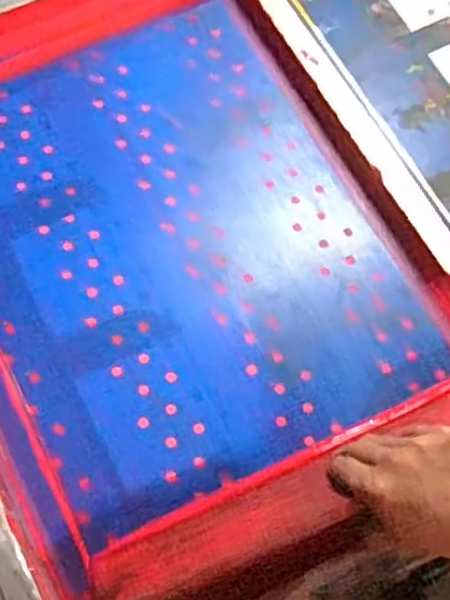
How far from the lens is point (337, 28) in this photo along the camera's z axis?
80.6cm

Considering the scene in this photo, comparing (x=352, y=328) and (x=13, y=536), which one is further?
(x=352, y=328)

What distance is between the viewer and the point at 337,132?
2.375 ft

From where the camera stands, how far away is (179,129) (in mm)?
746

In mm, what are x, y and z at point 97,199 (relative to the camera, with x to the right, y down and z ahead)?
(-130, -97, 697)

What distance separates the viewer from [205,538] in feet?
1.57

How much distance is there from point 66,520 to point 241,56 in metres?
0.54

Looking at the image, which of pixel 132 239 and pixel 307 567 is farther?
pixel 132 239

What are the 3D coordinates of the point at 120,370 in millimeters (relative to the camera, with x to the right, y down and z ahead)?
(-98, 68, 612)

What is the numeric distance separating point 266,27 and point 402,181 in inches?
9.29

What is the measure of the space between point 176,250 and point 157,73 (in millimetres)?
222

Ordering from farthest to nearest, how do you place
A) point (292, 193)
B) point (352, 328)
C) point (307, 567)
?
point (292, 193)
point (352, 328)
point (307, 567)

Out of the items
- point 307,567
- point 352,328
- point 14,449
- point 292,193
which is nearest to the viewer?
point 307,567

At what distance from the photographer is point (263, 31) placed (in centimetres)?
78.6

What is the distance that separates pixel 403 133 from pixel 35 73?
0.40 meters

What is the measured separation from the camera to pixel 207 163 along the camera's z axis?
0.72 m

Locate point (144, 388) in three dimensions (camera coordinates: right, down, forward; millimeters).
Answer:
(-76, 84, 606)

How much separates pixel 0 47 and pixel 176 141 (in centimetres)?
22.5

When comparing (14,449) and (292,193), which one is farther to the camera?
(292,193)

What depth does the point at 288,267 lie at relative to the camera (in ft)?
2.20

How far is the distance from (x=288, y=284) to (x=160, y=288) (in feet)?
0.41

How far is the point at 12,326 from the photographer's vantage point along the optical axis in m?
0.63

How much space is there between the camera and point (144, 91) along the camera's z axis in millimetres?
770
